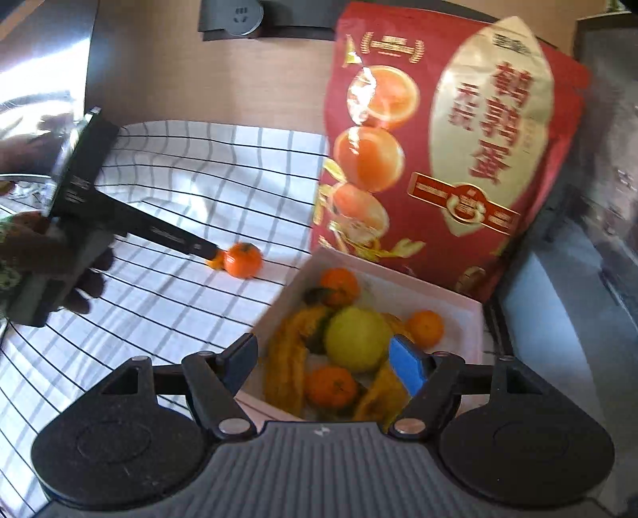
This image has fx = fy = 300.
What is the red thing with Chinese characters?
A plastic package
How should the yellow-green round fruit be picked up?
Grip it gently around its sides and lift it straight up, without squashing the fruit around it.
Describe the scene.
A pale open box of mixed fruit sits on a white cloth with a dark grid pattern, with a red printed package behind it. On the left, a hand holds a black tool reaching toward a small orange fruit on the cloth. The dark jaws of the camera's own gripper fill the bottom of the view.
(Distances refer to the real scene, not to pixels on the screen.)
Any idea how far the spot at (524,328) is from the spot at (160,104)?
62.3 cm
